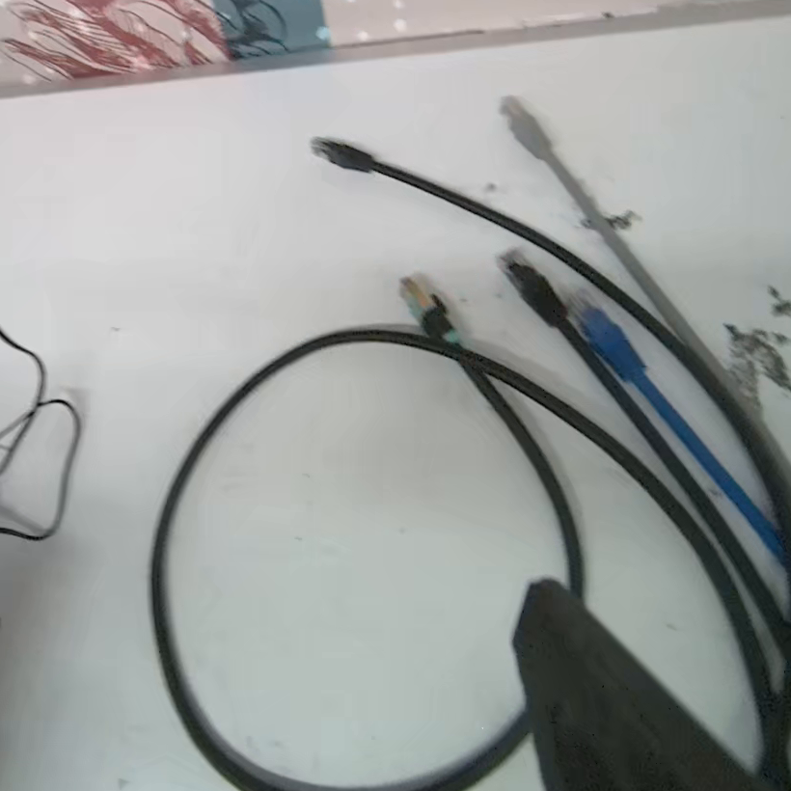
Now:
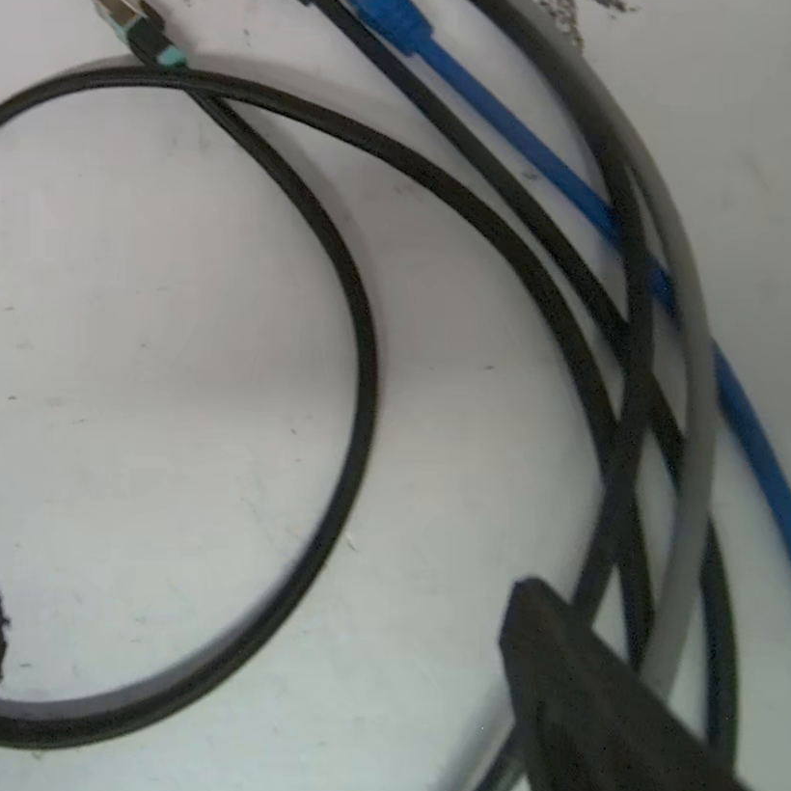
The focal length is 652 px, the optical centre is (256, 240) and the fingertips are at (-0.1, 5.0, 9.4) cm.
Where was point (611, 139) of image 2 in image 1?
[781, 483]
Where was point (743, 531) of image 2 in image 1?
out of view
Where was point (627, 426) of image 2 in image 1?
[783, 701]
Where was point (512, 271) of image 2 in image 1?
[698, 559]
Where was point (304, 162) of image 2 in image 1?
[540, 434]
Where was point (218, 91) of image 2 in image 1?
[483, 368]
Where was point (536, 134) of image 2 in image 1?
[722, 464]
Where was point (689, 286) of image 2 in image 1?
out of view
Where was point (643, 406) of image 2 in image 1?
out of view
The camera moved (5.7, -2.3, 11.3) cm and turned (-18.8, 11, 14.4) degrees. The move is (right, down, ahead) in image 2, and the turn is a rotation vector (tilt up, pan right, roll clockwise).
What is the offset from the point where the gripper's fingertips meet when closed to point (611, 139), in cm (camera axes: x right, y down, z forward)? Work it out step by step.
Same point in image 1: (781, 483)
Lens distortion: small, but non-square pixels can throw off triangulation
Depth ≈ 17.8 cm
Right of the camera ≈ 9.7 cm
Down from the camera ≈ -2.6 cm
Offset = (right, down, depth) − fingertips = (9.7, -2.6, 17.8) − (-0.1, 5.0, 9.4) = (9.8, -7.6, 8.4) cm
Between the fingers? no
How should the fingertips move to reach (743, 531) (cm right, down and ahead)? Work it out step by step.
Same point in image 1: out of view, so can't triangulate
Depth ≈ 15.8 cm
Right of the camera ≈ 11.9 cm
Down from the camera ≈ 6.6 cm
Offset = (right, down, depth) − fingertips = (11.9, 6.6, 15.8) − (-0.1, 5.0, 9.4) = (12.0, 1.6, 6.4) cm
Between the fingers? no
